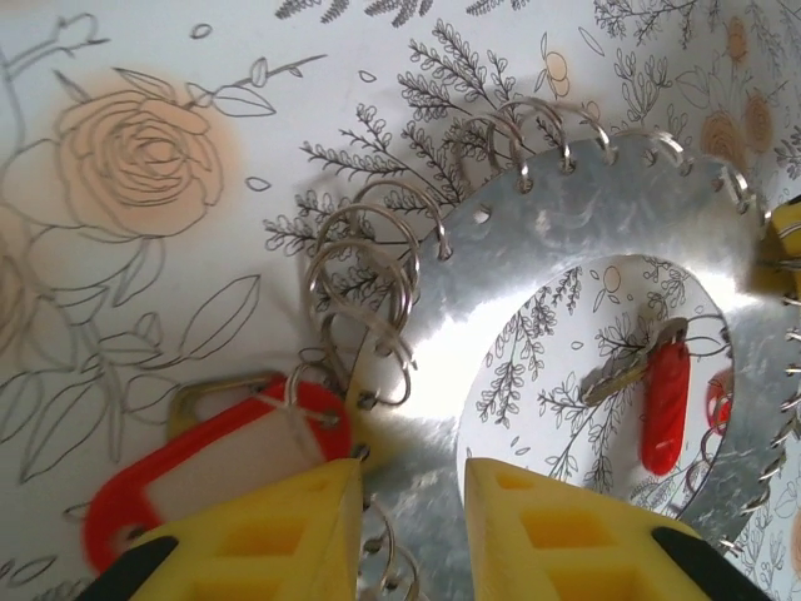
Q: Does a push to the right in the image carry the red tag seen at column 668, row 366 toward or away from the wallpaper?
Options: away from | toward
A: away from
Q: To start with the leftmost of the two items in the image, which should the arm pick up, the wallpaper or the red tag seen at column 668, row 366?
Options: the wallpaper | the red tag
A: the wallpaper
